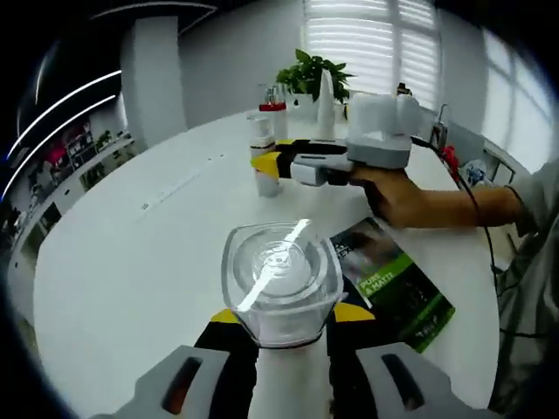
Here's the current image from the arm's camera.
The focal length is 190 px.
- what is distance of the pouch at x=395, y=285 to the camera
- 15.3 cm, roughly.
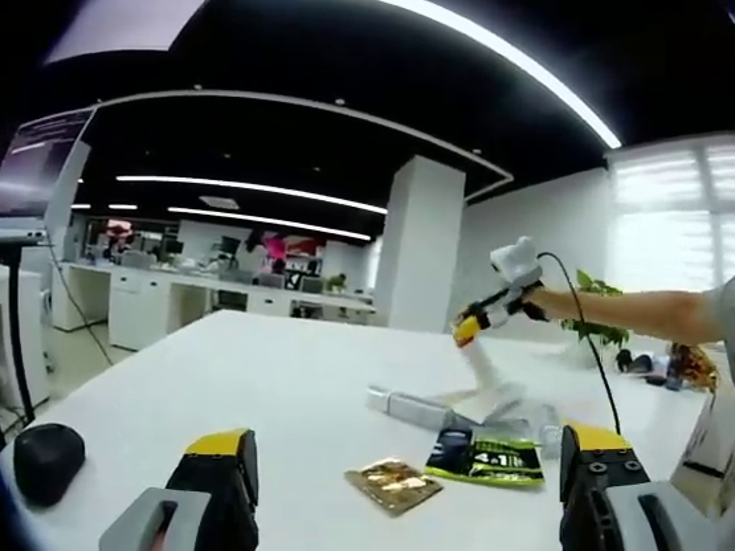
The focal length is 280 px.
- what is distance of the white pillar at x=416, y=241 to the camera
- 320.9 cm, roughly.
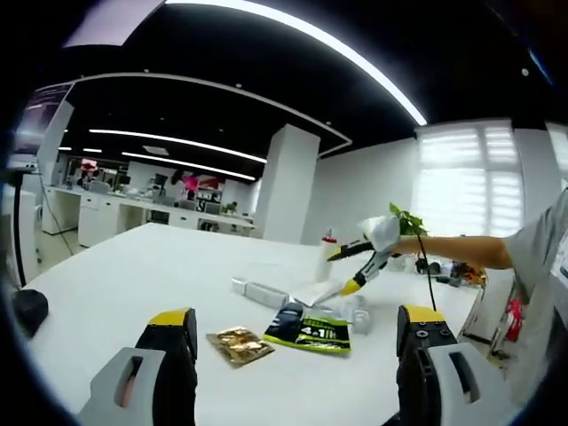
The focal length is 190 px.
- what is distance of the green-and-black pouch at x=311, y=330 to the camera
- 24.9 cm, roughly.
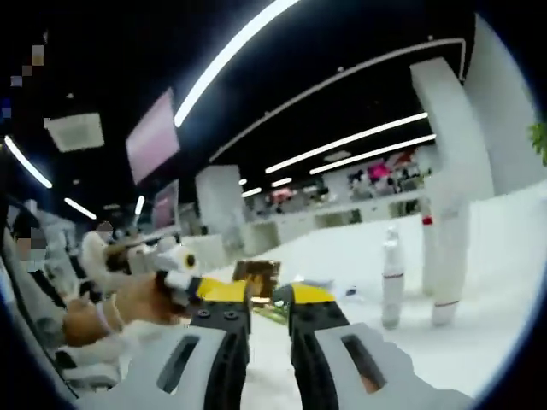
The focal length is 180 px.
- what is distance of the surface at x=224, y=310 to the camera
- 7.6 cm, roughly.
